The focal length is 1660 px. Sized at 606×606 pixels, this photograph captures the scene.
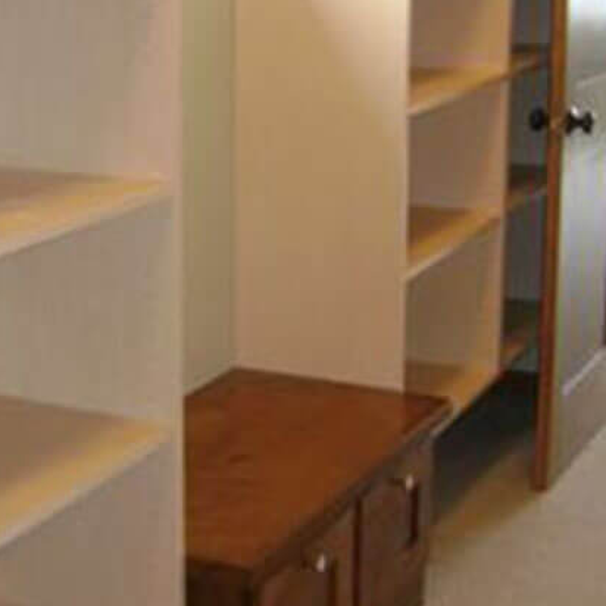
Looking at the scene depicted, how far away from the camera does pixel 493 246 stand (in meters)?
4.25

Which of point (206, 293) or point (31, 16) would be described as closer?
point (31, 16)

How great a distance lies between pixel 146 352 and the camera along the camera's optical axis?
259 cm

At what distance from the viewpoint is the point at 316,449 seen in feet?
10.8

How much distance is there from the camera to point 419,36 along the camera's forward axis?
425 centimetres

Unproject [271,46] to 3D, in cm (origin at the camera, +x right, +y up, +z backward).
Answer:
(-7, 56, -360)

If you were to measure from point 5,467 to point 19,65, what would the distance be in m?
0.63

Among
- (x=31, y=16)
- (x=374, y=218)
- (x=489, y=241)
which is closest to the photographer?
(x=31, y=16)

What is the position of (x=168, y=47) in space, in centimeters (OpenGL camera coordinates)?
(-20, 38, -245)

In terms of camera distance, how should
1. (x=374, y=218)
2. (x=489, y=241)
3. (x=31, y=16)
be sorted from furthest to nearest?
(x=489, y=241)
(x=374, y=218)
(x=31, y=16)

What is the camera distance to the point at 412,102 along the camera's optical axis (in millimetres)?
3640

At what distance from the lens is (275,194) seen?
3674 mm

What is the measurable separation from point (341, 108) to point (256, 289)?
0.46 metres

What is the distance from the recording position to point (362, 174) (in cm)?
357

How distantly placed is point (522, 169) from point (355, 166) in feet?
4.55

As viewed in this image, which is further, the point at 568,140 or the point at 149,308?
the point at 568,140

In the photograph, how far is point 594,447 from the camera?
15.1 feet

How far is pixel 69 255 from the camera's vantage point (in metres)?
2.62

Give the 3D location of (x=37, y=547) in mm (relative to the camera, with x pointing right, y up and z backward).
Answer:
(-441, -406, -2770)

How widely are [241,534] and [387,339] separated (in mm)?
878

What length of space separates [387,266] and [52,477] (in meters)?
1.37

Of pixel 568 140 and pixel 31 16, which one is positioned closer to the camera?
pixel 31 16

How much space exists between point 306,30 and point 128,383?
122 cm
